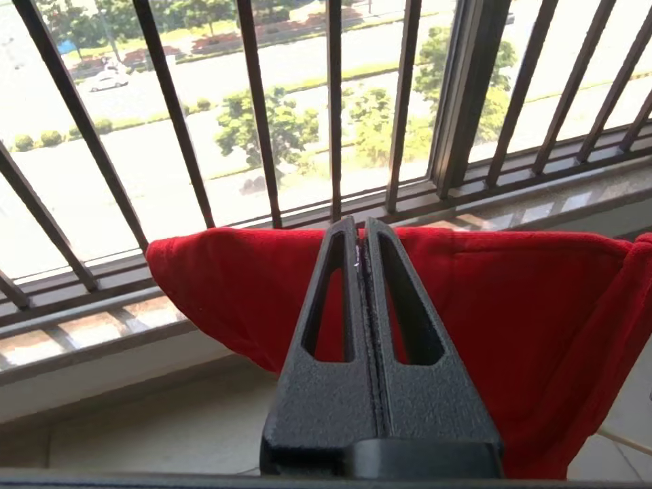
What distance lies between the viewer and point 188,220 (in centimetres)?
86.8

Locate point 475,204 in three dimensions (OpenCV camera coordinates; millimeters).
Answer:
(348, -95, 1043)

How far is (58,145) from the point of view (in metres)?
0.66

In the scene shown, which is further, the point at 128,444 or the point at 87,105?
the point at 128,444

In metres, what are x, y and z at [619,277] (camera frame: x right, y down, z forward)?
(0.112, 0.013, 0.170)

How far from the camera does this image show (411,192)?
101.4cm

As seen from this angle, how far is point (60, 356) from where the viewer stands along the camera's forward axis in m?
0.83

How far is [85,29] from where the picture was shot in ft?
1.83

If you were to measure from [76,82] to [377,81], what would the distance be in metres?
0.47

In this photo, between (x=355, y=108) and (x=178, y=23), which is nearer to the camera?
(x=178, y=23)

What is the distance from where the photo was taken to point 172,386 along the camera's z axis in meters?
1.06

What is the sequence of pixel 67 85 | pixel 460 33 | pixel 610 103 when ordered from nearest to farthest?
pixel 67 85 < pixel 460 33 < pixel 610 103

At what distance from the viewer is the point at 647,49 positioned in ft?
3.05

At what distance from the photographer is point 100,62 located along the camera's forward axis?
592mm

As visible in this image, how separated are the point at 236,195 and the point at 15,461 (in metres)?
0.79

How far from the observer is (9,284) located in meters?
0.78

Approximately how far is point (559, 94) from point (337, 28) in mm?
561

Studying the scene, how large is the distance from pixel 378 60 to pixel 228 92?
255 mm

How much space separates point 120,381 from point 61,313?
0.21 meters

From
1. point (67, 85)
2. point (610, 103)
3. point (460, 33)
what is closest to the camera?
point (67, 85)

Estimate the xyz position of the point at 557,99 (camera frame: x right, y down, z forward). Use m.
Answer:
(0.498, -0.312, 0.957)

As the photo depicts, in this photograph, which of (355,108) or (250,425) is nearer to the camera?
(355,108)

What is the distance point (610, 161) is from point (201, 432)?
3.823 feet
